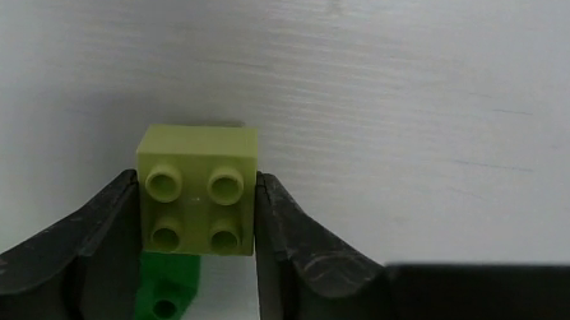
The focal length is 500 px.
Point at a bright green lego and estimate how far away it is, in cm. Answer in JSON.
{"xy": [197, 168], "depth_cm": 13.1}
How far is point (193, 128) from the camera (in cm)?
14.7
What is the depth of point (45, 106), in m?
0.154
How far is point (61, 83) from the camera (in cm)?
15.1
